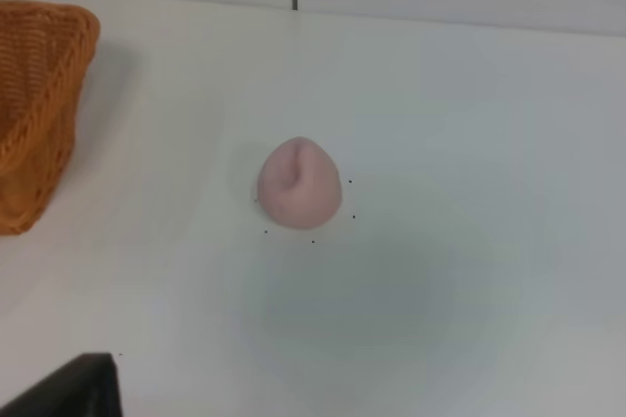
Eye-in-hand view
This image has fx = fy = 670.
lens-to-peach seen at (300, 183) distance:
48 cm.
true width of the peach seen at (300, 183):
6 cm.
